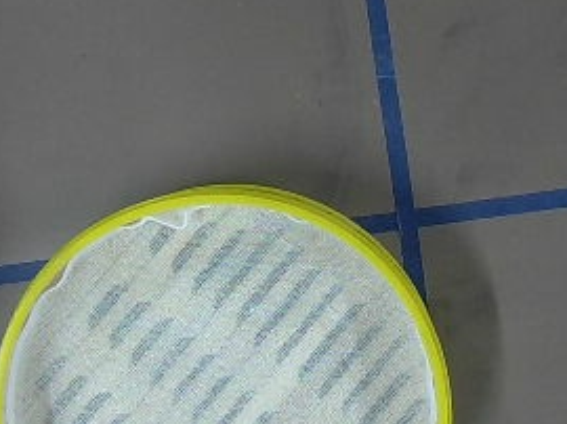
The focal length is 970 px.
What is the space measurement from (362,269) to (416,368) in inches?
2.25

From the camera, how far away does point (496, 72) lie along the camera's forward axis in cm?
50.8

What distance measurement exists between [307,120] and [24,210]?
0.16m

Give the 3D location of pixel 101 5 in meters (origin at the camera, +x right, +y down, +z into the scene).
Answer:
(-0.097, -0.112, 0.530)

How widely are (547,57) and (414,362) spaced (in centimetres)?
17.5

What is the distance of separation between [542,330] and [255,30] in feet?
0.73

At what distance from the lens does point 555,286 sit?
1.665ft

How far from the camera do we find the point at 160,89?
0.53 metres

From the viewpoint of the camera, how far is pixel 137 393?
19.84 inches

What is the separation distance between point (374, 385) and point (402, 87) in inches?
6.18

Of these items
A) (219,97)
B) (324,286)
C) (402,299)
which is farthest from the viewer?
(219,97)

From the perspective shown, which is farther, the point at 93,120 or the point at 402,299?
the point at 93,120

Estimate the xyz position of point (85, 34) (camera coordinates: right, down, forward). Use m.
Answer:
(-0.106, -0.096, 0.532)

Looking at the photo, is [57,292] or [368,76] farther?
[368,76]

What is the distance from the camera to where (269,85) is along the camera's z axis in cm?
52.1

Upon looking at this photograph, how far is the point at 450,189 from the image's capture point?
20.16 inches

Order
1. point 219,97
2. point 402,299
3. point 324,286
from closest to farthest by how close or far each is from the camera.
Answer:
point 402,299 → point 324,286 → point 219,97

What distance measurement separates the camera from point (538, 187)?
50.7 centimetres

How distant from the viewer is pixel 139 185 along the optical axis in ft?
1.74

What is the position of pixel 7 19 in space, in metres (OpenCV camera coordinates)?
(-0.148, -0.104, 0.536)

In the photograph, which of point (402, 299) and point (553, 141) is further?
point (553, 141)

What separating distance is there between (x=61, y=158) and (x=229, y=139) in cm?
9.1

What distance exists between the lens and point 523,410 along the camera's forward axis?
0.51 metres
